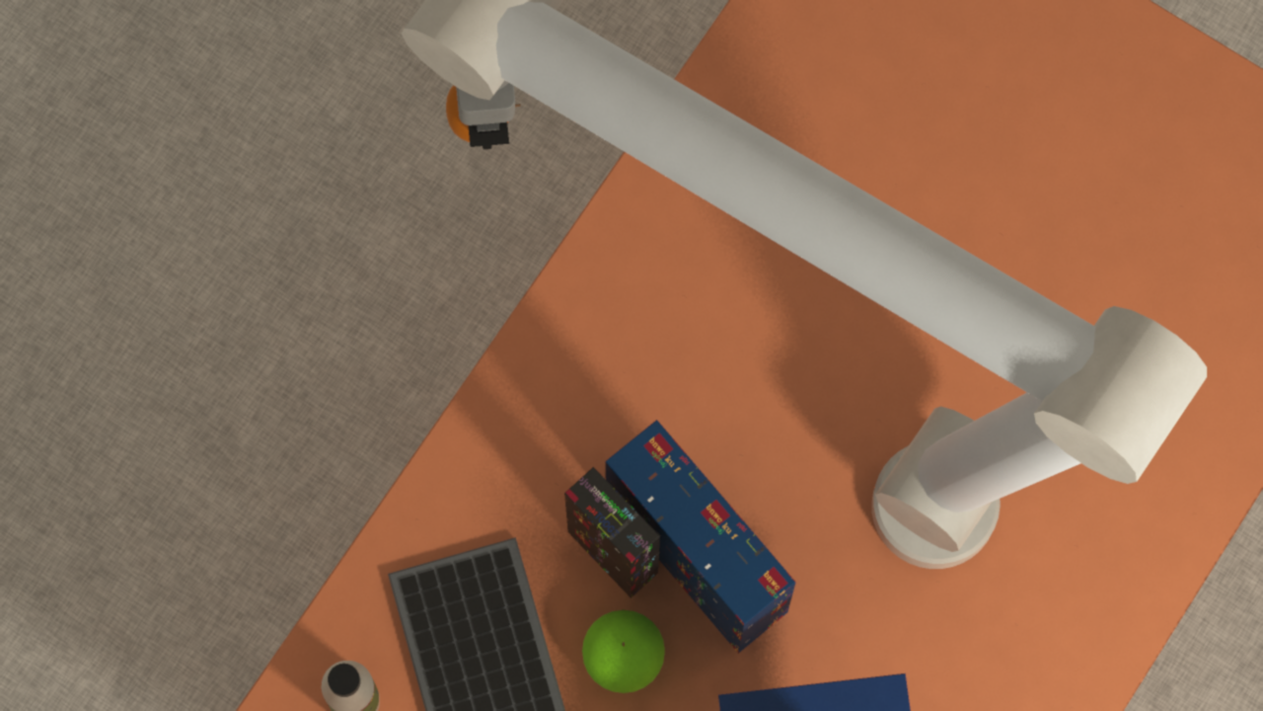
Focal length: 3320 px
Question: What's nearer the camera in this picture, the box seen at (612, 532) or the point at (348, 534)? Tell me briefly.
Answer: The box seen at (612, 532).

Question: what's the real distance the bottle seen at (349, 687) to the box seen at (612, 532)
(in feet) Tell me briefly.
Answer: I get 0.9 feet.

Question: Of the two, the point at (691, 15) and the point at (597, 91), which one is farther back? Tell me briefly.
Answer: That's the point at (691, 15).

Question: Compute the depth of the point at (893, 17) in camera coordinates. (in feet) Tell me briefly.
Answer: Approximately 11.2 feet.

Question: Distance from camera: which is greater, the point at (602, 33) or the bottle seen at (349, 687)? Tell me briefly.
Answer: I think the point at (602, 33).

Question: How far from the camera would you say the point at (948, 445) is, in feet? Tell me briefly.
Answer: Its depth is about 9.8 feet.

Question: How much distance separates the camera from the point at (673, 380), in feet? Tell me briefly.
Answer: 10.8 feet, roughly.

